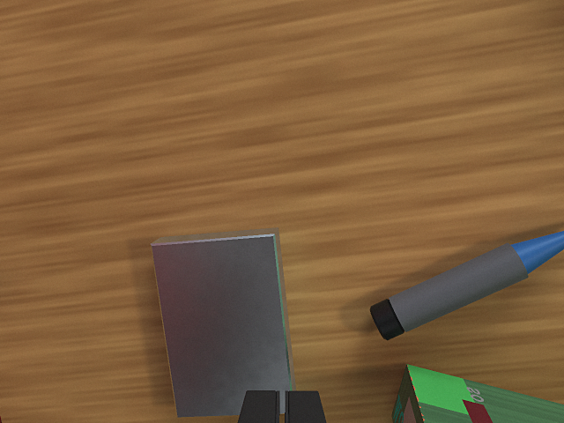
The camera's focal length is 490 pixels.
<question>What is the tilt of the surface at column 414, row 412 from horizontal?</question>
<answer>About 90 deg.</answer>
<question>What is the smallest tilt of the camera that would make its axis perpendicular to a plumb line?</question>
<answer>About 78 deg.</answer>
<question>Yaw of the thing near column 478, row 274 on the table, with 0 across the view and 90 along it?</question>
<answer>About 28 deg.</answer>
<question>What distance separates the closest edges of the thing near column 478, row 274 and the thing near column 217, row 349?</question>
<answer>About 1.4 inches.</answer>
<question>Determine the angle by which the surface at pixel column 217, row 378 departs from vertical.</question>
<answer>About 90 deg.</answer>
